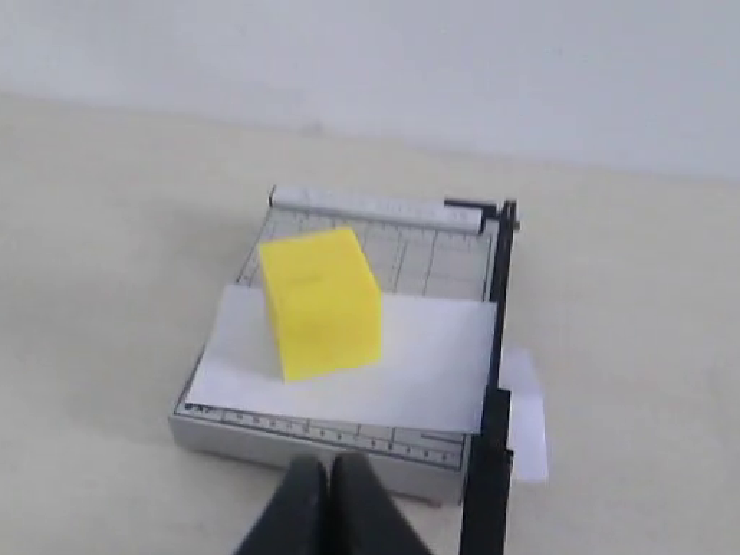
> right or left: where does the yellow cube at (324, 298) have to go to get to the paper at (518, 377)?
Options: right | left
right
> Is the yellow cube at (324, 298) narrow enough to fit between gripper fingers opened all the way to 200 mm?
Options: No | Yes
Yes
